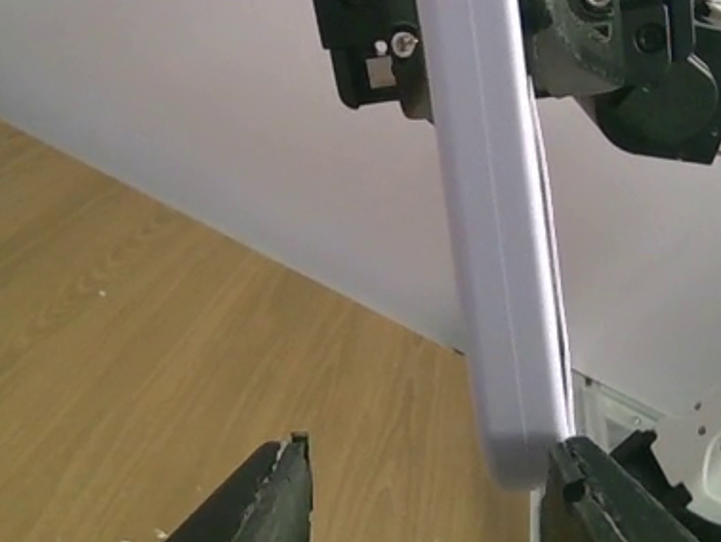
Taking depth into account, the spot at pixel x=79, y=426 and the spot at pixel x=88, y=35 are 42.5 cm apart.
From the camera's viewpoint, the farther of the spot at pixel x=79, y=426 and the spot at pixel x=563, y=130 is the spot at pixel x=563, y=130.
The estimated depth of the spot at pixel x=473, y=6 from the camera is 8.4 cm.
Looking at the spot at pixel x=361, y=306 and the spot at pixel x=634, y=455, what sits nearer the lens is the spot at pixel x=634, y=455.
Of the spot at pixel x=75, y=271 and the spot at pixel x=88, y=35, the lower depth value goes to the spot at pixel x=75, y=271.
Straight-line distance, the spot at pixel x=75, y=271 to the spot at pixel x=361, y=306: 27.2 cm.
